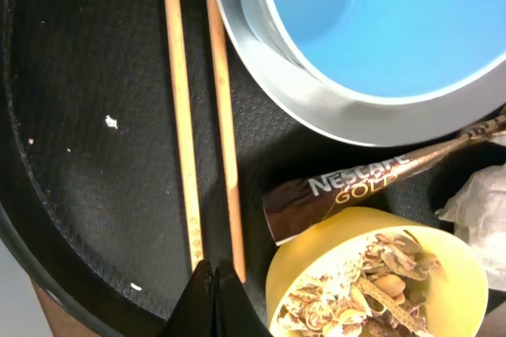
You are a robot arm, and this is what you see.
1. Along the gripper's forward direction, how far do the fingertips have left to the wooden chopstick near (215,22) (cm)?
About 8.9 cm.
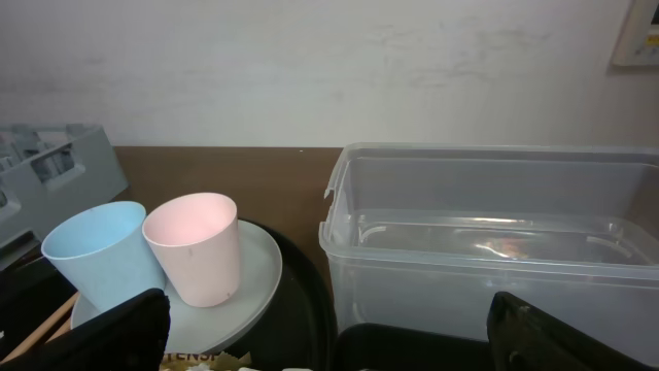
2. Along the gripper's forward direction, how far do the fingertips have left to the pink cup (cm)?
About 17.2 cm.
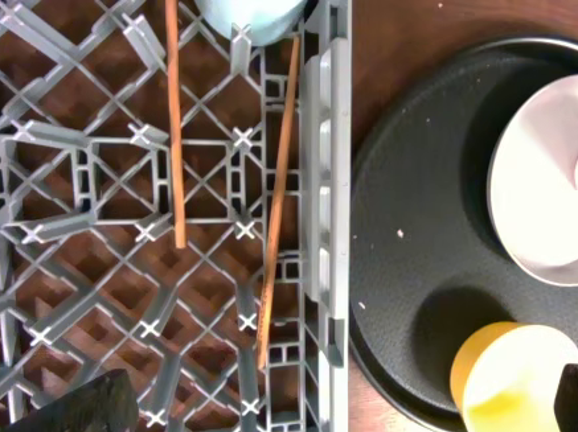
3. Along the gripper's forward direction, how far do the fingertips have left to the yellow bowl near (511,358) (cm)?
About 23.1 cm.
